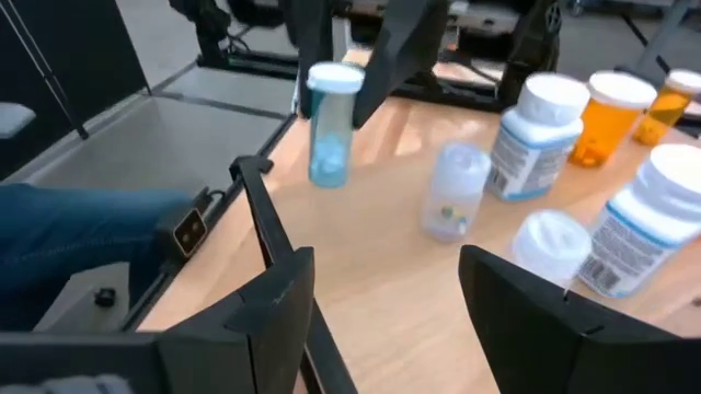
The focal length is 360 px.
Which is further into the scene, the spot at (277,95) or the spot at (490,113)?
spot at (277,95)
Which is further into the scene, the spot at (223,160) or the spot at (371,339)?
spot at (223,160)
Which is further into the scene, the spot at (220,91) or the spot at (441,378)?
spot at (220,91)
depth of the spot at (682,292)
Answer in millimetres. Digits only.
208
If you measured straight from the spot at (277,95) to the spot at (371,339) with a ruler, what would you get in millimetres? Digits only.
2324
